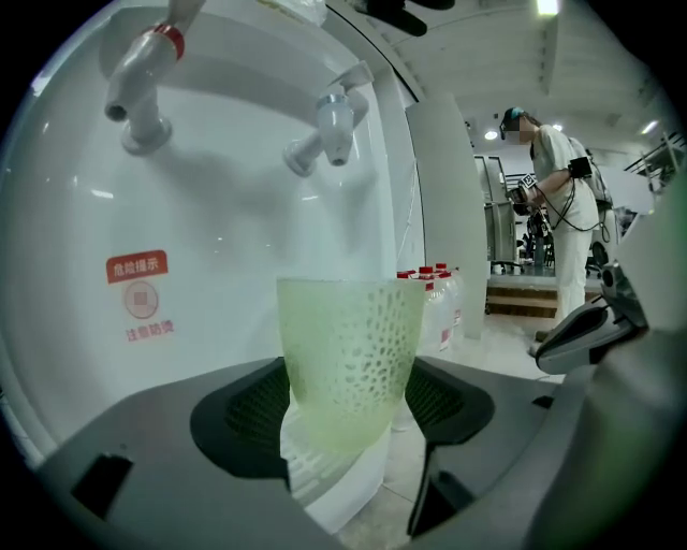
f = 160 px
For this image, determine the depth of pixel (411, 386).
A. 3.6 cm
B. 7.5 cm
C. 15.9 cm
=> B. 7.5 cm
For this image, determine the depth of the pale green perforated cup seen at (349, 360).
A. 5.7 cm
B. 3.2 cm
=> A. 5.7 cm
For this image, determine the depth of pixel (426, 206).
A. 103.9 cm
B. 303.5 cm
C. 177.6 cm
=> A. 103.9 cm
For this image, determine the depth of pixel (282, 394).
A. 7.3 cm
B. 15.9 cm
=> A. 7.3 cm
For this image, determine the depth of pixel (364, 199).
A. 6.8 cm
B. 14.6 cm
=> B. 14.6 cm
